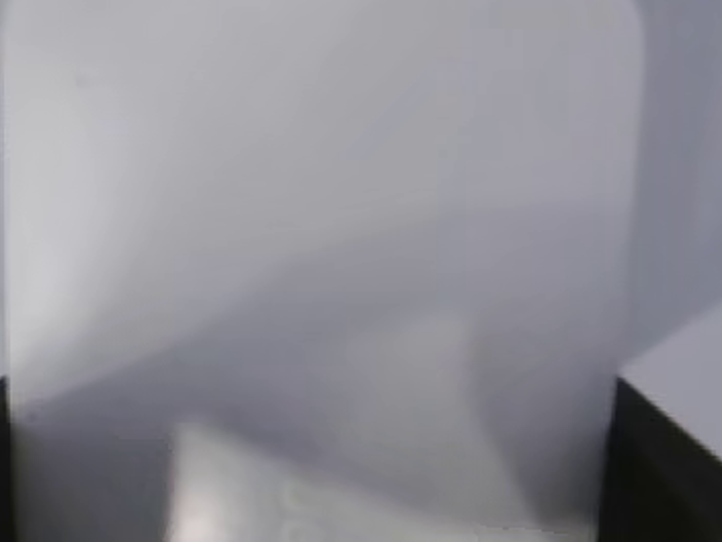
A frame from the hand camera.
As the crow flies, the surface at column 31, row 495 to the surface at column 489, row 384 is 1.9 in.
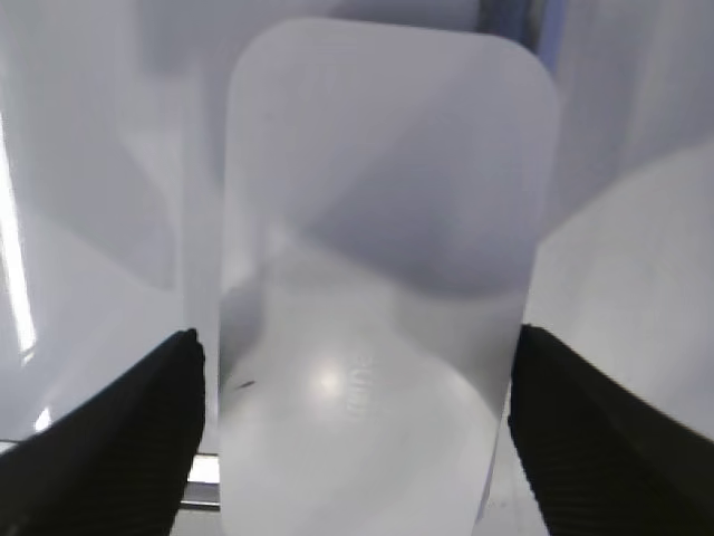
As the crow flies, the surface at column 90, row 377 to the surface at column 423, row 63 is 5.1 in.
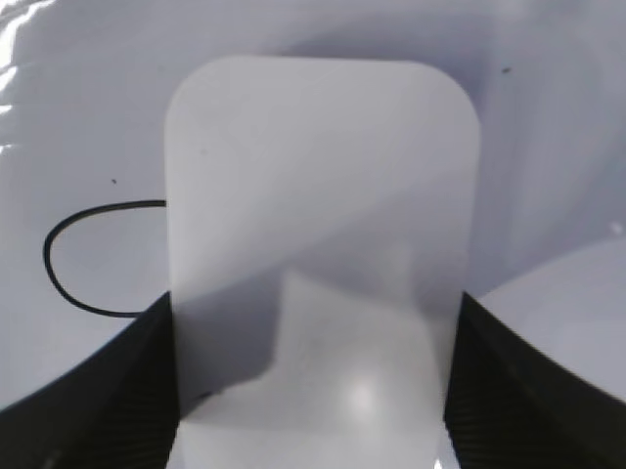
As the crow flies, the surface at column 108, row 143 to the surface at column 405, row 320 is 3.6 in.
